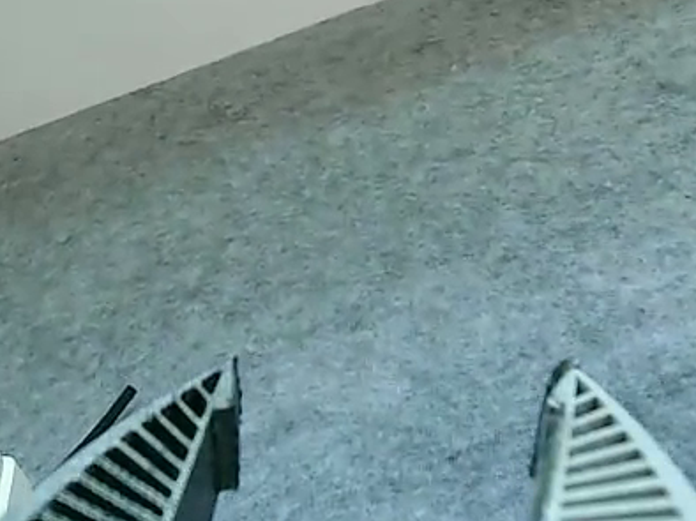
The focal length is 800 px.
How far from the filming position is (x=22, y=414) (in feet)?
0.923

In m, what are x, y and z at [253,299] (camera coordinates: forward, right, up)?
(0.298, -0.036, -0.015)

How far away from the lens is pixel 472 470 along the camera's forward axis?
0.230 meters

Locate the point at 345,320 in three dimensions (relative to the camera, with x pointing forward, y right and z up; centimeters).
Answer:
(28.1, -0.1, -2.1)

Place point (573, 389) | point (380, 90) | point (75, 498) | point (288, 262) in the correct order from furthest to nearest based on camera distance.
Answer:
point (380, 90) → point (288, 262) → point (573, 389) → point (75, 498)

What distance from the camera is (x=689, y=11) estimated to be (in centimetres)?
37.3

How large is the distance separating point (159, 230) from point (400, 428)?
151 millimetres

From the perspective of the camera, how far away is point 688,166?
0.985 ft

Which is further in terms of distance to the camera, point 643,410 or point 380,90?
point 380,90

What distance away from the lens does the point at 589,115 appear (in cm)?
33.4

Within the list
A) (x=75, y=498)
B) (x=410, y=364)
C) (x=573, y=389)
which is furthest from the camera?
(x=410, y=364)

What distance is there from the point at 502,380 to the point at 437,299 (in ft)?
0.134

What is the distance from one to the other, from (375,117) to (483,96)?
48mm

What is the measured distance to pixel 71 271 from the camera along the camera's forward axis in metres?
0.335

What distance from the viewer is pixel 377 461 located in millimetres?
238

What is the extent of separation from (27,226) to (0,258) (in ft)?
0.070

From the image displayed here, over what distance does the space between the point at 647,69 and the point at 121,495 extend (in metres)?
0.315

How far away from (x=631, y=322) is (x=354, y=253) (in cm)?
10.0

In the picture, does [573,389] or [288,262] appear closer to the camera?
[573,389]

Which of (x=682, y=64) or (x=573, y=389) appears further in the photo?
(x=682, y=64)

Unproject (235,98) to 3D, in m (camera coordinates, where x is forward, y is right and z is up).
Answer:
(0.408, -0.058, 0.084)

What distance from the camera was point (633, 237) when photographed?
11.06 inches

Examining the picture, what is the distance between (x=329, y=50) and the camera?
0.423 meters
